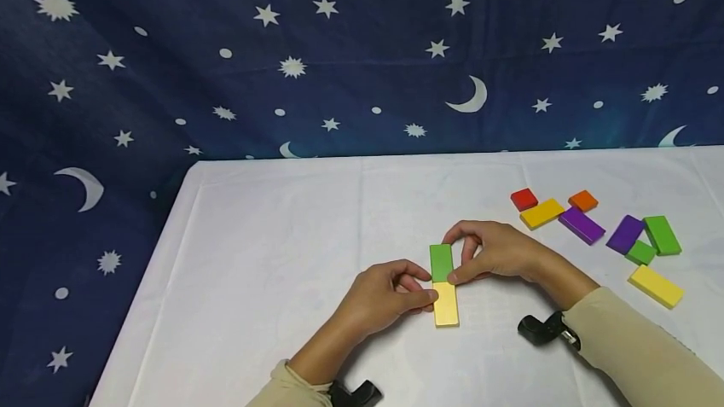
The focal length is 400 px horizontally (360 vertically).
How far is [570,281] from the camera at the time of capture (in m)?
0.41

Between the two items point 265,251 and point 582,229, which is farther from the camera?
point 265,251

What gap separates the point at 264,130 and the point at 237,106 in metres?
0.06

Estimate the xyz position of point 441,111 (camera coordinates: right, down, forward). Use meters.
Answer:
(0.119, -0.153, 0.583)

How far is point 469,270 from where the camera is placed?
498 mm

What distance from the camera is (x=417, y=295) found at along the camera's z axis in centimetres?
48.7

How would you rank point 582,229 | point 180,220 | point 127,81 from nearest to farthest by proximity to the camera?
1. point 582,229
2. point 127,81
3. point 180,220

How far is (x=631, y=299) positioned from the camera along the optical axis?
1.559ft

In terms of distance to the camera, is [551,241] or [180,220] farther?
[180,220]

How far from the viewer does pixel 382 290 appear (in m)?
0.47

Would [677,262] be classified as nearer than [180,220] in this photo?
Yes

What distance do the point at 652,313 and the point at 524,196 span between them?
23.8 cm

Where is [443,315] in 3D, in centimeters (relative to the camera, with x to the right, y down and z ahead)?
(10.2, 15.5, 49.4)

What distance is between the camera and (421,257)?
1.812 feet

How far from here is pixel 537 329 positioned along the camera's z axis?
1.471ft

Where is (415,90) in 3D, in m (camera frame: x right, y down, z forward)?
(0.075, -0.177, 0.549)

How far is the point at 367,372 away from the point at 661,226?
0.45 m

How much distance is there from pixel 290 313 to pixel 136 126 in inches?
15.11

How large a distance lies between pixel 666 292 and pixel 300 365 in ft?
1.50

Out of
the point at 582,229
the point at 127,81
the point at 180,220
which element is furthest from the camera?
the point at 180,220

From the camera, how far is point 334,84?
560 millimetres

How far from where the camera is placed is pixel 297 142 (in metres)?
0.68

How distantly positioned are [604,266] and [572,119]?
0.25m
